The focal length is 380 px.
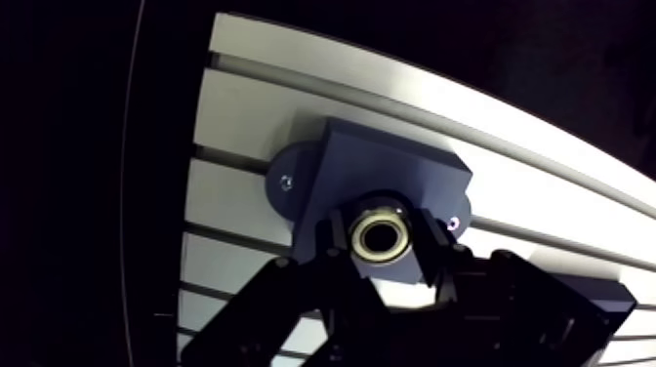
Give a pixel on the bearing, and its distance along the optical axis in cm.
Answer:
[383,220], 17.0 cm

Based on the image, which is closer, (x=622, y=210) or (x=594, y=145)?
(x=594, y=145)

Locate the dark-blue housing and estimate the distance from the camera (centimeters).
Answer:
(390,171), 17.2 centimeters

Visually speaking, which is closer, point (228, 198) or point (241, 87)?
point (241, 87)

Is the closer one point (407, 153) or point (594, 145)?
point (407, 153)

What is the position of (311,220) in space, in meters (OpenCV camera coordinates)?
(-0.001, 0.016, 0.182)

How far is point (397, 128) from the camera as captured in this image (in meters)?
0.19

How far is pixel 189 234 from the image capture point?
0.22 m

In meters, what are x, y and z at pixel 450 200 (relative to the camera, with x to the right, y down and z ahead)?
(0.068, 0.007, 0.179)

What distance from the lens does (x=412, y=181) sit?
17.5 cm

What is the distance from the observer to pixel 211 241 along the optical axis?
0.22m

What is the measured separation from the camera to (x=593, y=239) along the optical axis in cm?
22.9

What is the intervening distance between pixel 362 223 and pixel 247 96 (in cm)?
8.4

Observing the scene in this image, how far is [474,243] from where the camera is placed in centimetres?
22.5

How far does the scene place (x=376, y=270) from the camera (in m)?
0.20

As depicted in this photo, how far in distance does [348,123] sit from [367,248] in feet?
0.20

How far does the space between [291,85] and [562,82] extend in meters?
0.16

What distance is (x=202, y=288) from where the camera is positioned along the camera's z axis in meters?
0.24

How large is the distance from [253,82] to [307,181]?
0.184 feet
